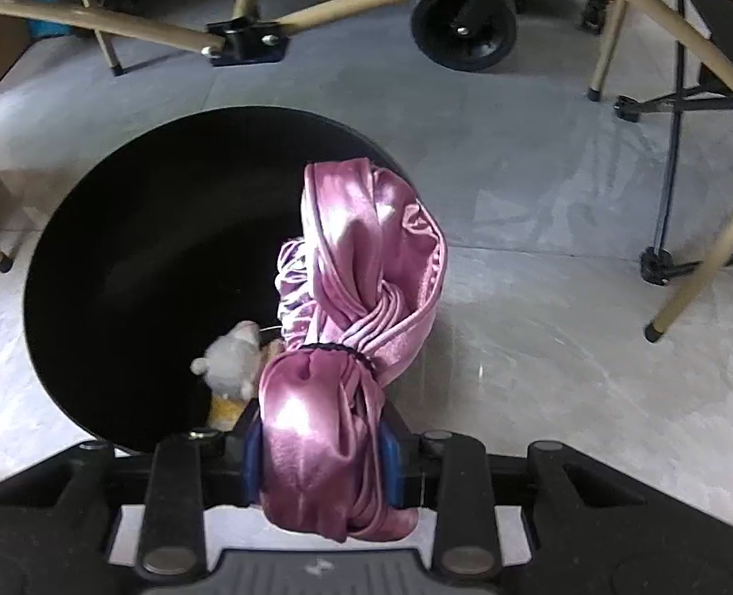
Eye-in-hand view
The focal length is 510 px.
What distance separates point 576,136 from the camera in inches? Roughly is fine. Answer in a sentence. From where the picture was taken, point 576,136 is about 27 in away.
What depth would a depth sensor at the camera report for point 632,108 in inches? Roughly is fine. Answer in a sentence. Along the camera's viewing axis, point 632,108 is 27 in out.
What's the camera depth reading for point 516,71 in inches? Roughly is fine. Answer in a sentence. The camera depth at point 516,71 is 30 in.
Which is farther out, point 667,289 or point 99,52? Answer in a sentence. Of point 667,289 and point 99,52, the one sitting further away is point 99,52.
